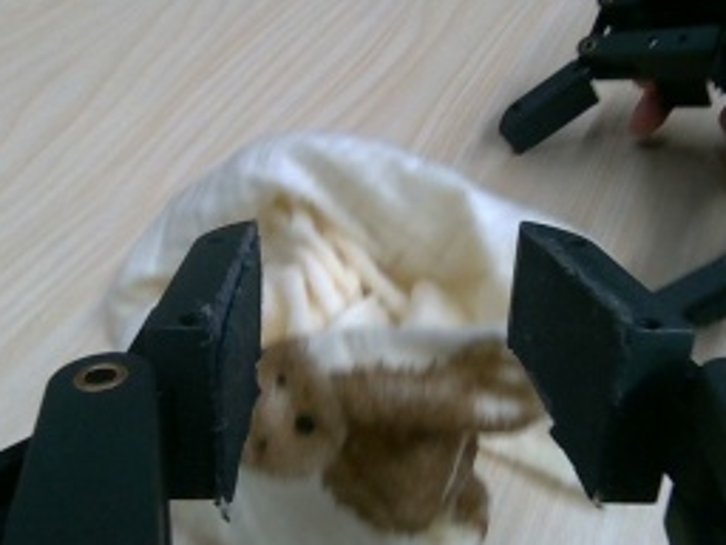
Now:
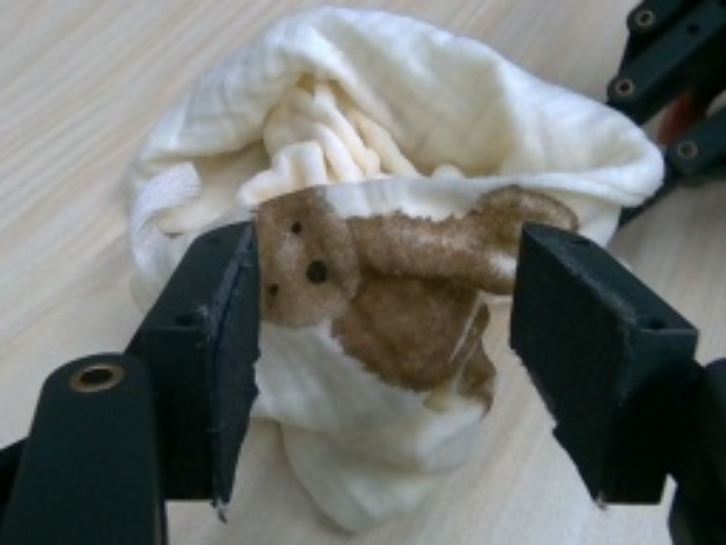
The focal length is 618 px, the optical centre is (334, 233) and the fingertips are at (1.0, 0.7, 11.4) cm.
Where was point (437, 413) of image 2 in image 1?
out of view
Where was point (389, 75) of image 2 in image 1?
[362, 200]
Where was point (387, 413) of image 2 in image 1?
out of view
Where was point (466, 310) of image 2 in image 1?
[454, 450]
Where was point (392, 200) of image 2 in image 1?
[374, 349]
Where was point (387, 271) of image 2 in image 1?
[373, 426]
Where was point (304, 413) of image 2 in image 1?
out of view
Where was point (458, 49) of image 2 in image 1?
[428, 177]
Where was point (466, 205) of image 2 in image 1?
[447, 354]
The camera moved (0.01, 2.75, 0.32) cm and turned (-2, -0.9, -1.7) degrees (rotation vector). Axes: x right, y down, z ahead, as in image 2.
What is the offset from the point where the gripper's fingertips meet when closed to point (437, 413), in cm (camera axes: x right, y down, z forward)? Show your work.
Same point in image 1: out of view, so can't triangulate
Depth by eye ≈ 13.2 cm
Right of the camera = (x - centre x) · depth / focal length = (437 - 334) · 13.2 / 618 = 2.2 cm
Down from the camera = (y - centre y) · depth / focal length = (413 - 233) · 13.2 / 618 = 3.8 cm
From the fingertips = (right, down, depth) - fingertips = (2.2, 3.8, 13.2) - (1.0, 0.7, 11.4) = (1.2, 3.1, 1.8) cm
Between the fingers? no
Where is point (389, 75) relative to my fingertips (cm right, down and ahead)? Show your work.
Same point in image 1: (362, 200)
Lens distortion: small
With the camera's turn undone = (362, 200) rotated by (2, 0.9, 1.7) degrees = (373, 179)
Disparity in y = 179 - 75 = 104 px
Pixels from centre = 179 - 233 = -54 px
Depth = (focal length · move down - pixels from centre · move ahead) / disparity = (618 · 2.75 - (-54) · 0.32) / 104 = (1699.5 - (-17.28)) / 104 = 1716.78 / 104 = 16.5 cm
Right of the camera = (x - centre x) · depth / focal length = (389 - 334) · 16.5 / 618 = 1.5 cm
Down from the camera = (y - centre y) · depth / focal length = (75 - 233) · 16.5 / 618 = -4.2 cm
From the fingertips = (right, down, depth) - fingertips = (1.5, -4.2, 16.5) - (1.0, 0.7, 11.4) = (0.5, -4.9, 5.1) cm
Between the fingers? no
